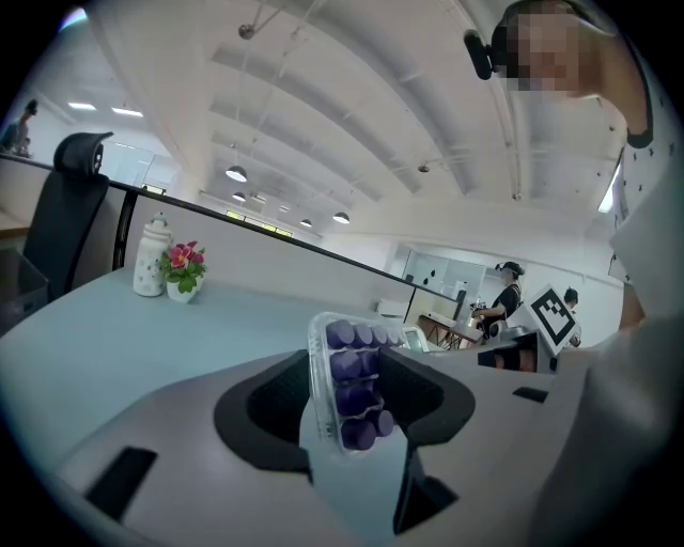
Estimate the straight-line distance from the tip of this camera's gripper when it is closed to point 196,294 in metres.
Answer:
0.51

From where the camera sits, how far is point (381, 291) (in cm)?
105.7

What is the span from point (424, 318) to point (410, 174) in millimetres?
3636

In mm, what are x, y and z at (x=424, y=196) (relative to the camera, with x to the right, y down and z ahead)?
(2231, -2072, 3937)

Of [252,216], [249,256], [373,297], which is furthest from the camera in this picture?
[252,216]

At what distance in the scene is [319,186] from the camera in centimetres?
522.5

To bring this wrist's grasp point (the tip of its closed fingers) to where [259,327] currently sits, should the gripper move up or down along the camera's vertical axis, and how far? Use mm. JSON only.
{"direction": "down", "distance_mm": 90}

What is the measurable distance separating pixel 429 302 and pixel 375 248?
12.064ft

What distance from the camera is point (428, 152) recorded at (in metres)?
2.58

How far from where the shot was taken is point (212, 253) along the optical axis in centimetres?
49.2

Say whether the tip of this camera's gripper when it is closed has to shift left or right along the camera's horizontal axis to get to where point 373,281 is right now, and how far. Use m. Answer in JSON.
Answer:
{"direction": "right", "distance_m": 0.179}

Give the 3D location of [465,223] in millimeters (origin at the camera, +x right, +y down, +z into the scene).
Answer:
(2745, -1070, 3062)

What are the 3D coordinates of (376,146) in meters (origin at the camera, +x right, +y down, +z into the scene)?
(0.724, -2.733, 2.992)

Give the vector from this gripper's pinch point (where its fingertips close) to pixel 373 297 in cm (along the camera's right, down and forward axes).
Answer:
(18.5, 11.8, 91.5)

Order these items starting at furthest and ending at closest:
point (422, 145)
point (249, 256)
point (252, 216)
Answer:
point (252, 216) > point (422, 145) > point (249, 256)

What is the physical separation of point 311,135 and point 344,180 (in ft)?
5.12

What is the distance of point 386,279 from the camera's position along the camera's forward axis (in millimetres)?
1072

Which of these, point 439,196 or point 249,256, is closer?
point 249,256

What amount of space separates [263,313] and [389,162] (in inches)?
163.45

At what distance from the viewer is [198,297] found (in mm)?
360

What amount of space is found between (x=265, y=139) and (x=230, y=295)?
180.88 inches

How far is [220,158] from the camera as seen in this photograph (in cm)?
374.0

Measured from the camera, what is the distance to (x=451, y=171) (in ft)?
8.25

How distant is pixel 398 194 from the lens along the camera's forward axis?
4.58 metres

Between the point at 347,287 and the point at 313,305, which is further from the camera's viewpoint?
the point at 347,287

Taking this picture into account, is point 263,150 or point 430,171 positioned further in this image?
point 263,150

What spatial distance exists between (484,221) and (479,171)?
1061mm
